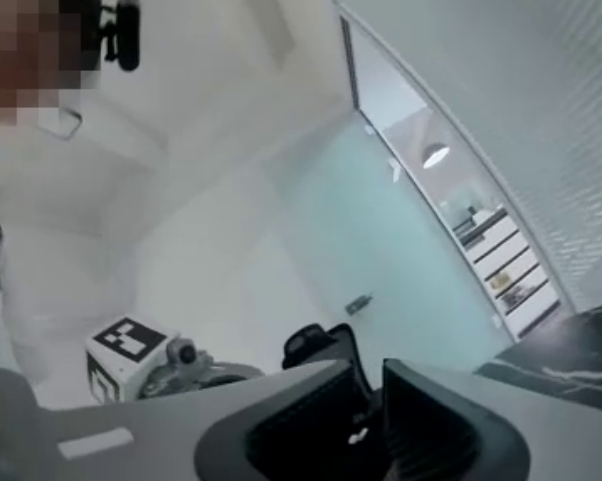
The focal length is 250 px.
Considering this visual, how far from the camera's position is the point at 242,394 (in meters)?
0.077

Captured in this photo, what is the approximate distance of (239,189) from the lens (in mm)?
1969

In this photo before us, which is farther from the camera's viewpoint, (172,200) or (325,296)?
(172,200)

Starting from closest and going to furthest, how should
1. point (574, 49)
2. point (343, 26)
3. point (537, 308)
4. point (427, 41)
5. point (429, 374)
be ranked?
point (429, 374) < point (574, 49) < point (427, 41) < point (343, 26) < point (537, 308)

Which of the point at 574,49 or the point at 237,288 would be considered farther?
the point at 237,288

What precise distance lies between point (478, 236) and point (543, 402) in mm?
2254

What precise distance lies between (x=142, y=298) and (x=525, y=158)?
2.737 metres

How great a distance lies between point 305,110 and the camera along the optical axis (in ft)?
6.138

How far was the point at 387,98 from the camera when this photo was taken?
1636mm

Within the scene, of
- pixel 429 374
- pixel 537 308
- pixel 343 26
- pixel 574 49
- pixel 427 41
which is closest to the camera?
pixel 429 374

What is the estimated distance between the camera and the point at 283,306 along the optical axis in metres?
1.818

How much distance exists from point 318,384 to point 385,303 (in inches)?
67.09

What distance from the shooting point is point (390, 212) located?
1.669 m

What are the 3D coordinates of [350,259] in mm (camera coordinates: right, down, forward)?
(335, 134, 1718)

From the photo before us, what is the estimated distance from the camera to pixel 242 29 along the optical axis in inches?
61.28

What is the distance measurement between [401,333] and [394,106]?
1.715 m

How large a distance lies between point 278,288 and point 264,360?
22.04 inches

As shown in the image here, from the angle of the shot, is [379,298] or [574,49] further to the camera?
[379,298]

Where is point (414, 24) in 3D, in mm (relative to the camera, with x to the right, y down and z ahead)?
(325, -722, 622)

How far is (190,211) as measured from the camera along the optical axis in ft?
6.819

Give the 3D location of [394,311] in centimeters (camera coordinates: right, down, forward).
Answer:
(62.6, 50.3, 162.7)

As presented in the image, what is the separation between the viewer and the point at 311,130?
6.052 feet

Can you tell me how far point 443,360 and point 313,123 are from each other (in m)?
2.023
